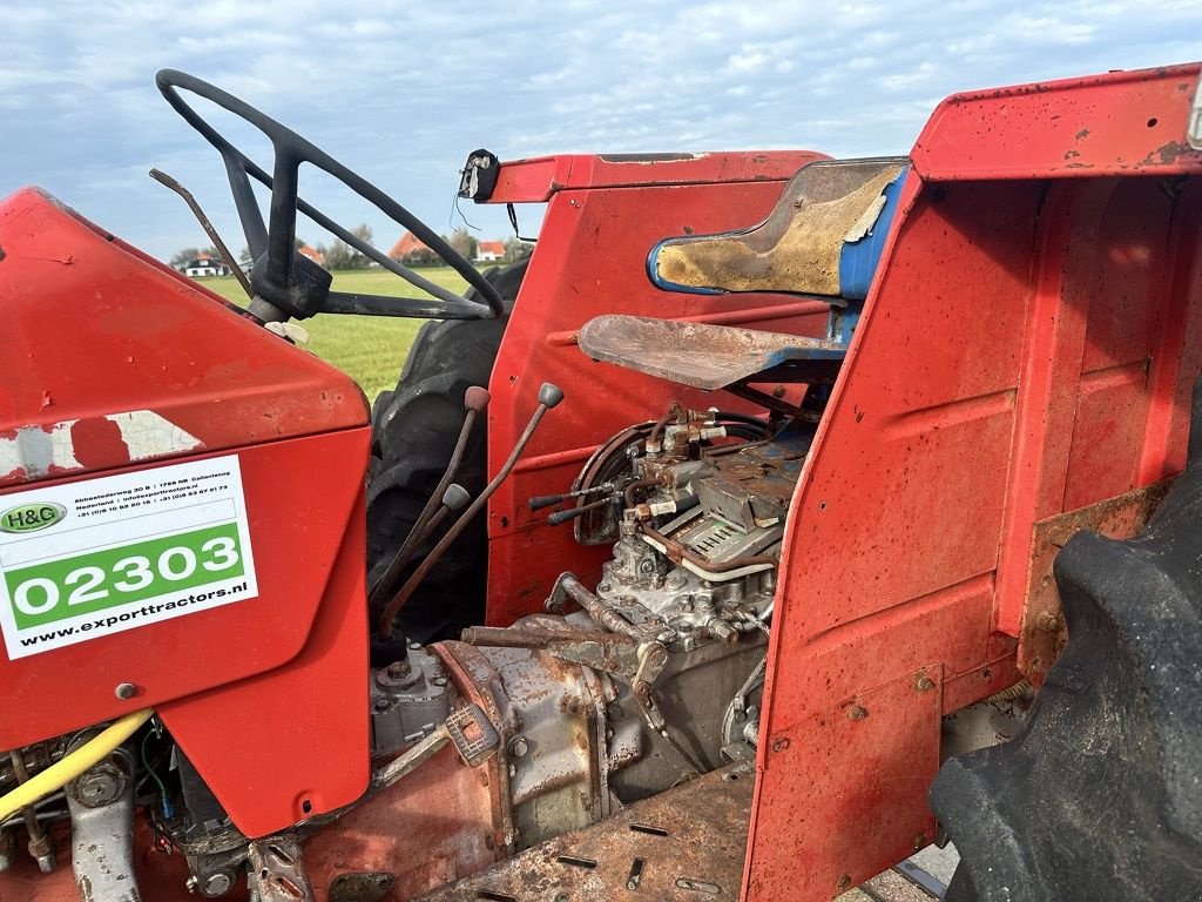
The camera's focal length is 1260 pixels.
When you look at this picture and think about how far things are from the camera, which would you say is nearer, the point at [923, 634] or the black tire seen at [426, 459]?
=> The point at [923, 634]
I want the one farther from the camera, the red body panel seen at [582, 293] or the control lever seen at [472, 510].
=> The red body panel
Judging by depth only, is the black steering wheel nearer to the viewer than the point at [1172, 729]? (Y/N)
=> N
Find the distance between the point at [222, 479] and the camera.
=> 1.32 metres
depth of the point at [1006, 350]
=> 1.47 metres
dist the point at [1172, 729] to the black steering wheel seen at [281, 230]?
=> 1.05 metres
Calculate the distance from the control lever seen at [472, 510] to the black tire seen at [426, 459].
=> 0.43 metres
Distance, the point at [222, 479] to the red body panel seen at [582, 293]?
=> 0.80 metres
